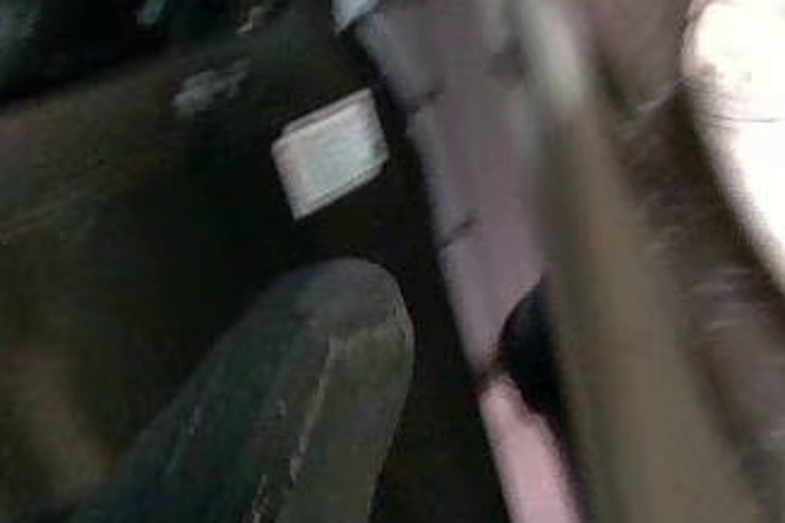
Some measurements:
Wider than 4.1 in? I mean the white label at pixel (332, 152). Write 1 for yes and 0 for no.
0
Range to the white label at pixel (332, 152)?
21.7 in
